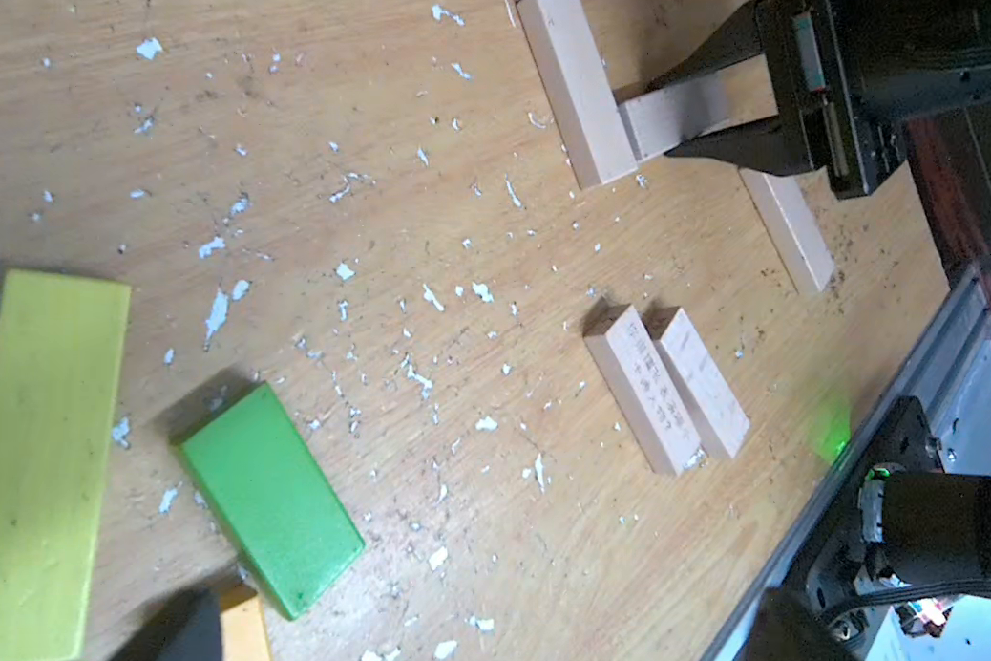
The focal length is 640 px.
From this vantage point, how far off is the yellow block at x=17, y=607 (cm)? No need to be exact. Return JSON.
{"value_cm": 15}
Determine the axial distance between the fingertips and the green block at x=259, y=476. Use cm. No need to be exact. Return JSON.
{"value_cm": 8}
Measure how far the pale block at x=634, y=373 is from the gripper's fingertips. Use cm. No need to be exact. Return JSON.
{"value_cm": 21}
Estimate how far the yellow block at x=17, y=607 sits to the left or right of the gripper tips. Use cm. No need to be exact. Return JSON. Count right as positive.
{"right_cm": -11}
how far is the green block at x=259, y=476 off the gripper centerline, left or right (cm)? No need to be exact. Return JSON. Use signs: + is right.
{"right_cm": -6}
